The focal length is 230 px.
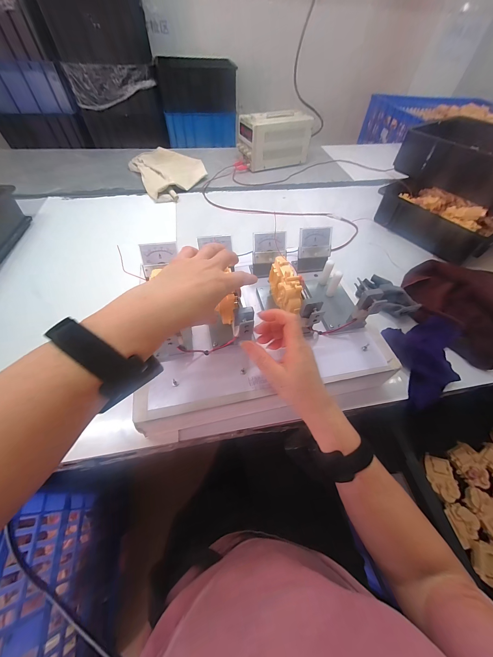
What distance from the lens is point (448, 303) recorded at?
0.509 metres

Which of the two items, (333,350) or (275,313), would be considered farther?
(333,350)

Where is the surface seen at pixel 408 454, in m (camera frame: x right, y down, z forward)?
(0.293, 0.230, 0.426)

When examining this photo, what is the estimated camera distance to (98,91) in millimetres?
1409

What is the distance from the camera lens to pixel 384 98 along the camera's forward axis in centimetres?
140.9

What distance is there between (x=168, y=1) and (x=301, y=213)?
6.157ft

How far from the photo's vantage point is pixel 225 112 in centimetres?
164.7

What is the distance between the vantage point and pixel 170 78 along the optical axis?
4.869 feet

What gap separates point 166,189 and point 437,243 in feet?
2.674

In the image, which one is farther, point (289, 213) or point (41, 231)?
point (289, 213)

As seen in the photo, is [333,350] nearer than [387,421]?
Yes

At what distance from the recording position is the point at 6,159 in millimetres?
821

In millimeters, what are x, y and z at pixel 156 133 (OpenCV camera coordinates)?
(-619, -1342, 1614)

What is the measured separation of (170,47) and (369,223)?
201.3 cm

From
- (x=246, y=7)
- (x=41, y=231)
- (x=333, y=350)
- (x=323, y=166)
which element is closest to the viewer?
(x=333, y=350)

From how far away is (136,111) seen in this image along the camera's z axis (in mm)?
1511

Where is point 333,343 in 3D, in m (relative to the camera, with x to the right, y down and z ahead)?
(0.142, 0.025, 0.383)

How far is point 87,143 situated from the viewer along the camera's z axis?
155.7cm

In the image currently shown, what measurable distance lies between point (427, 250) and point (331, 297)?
17.60 inches

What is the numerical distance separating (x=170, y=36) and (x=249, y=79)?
0.648 meters

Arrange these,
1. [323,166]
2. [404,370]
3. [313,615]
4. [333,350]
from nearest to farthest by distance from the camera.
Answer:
[313,615], [333,350], [404,370], [323,166]

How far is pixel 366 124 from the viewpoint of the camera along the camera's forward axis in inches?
63.47

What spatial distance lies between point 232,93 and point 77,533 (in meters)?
2.345
